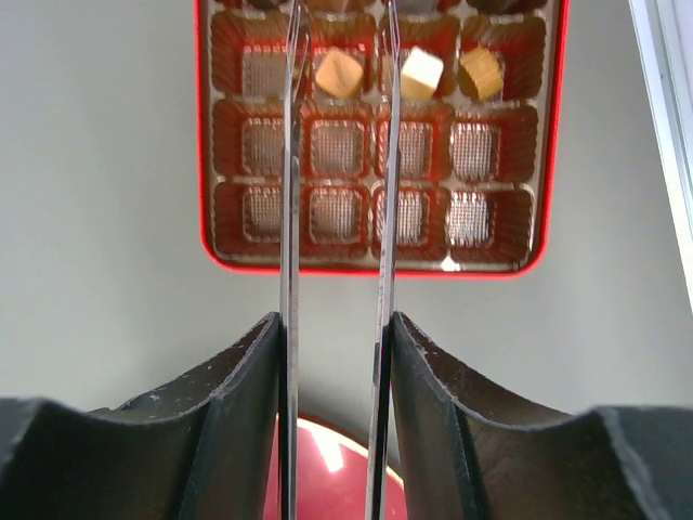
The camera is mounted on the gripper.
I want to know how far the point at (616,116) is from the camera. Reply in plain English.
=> 267mm.
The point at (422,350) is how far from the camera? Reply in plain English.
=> Depth: 106mm.
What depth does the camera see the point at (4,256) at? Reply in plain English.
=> Estimated at 288mm.
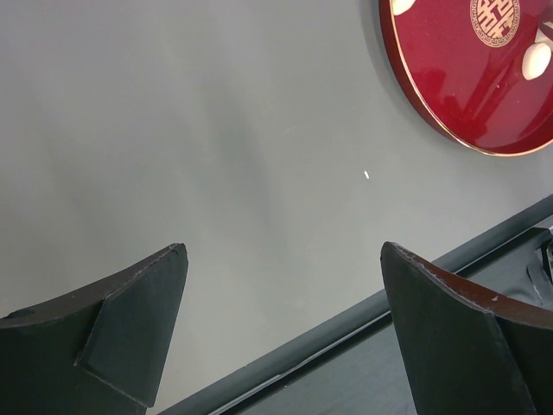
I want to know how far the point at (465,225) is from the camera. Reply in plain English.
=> 377mm.
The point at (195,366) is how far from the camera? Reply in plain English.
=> Depth: 292mm.
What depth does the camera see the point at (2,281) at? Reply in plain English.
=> Estimated at 238mm.
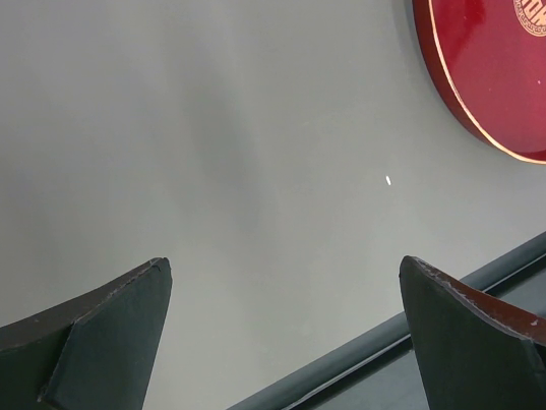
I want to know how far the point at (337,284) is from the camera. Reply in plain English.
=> 322mm.
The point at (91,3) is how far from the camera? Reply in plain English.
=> Depth: 236mm.
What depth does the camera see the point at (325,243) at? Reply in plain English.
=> Estimated at 312mm.
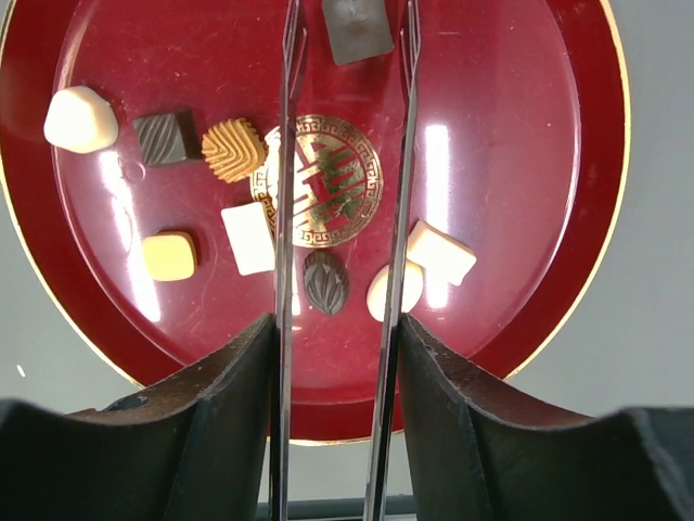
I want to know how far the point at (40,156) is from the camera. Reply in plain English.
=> 215mm.
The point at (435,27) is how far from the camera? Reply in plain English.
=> Depth: 204mm.
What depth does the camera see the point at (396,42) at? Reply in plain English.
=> Estimated at 207mm.
